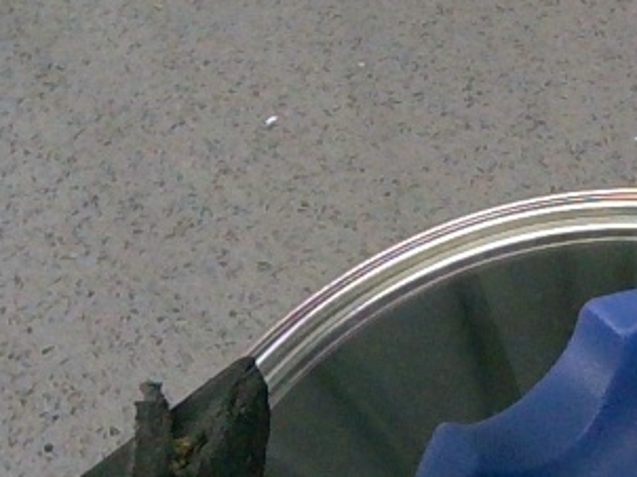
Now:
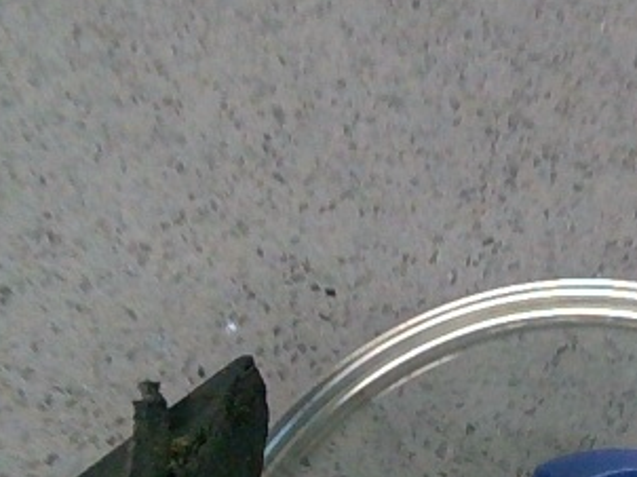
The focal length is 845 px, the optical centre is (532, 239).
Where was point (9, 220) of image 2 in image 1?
out of view
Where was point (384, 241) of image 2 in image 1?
out of view
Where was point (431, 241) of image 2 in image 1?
out of view
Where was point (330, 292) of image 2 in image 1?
out of view
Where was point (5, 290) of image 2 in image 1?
out of view
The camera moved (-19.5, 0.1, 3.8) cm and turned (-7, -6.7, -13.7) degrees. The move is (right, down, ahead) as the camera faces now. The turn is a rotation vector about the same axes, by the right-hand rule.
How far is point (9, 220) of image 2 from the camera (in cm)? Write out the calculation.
In image 1: out of view, so can't triangulate
Depth by eye ≈ 21.3 cm
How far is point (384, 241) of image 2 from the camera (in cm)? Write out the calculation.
In image 1: out of view, so can't triangulate
Depth by eye ≈ 21.1 cm
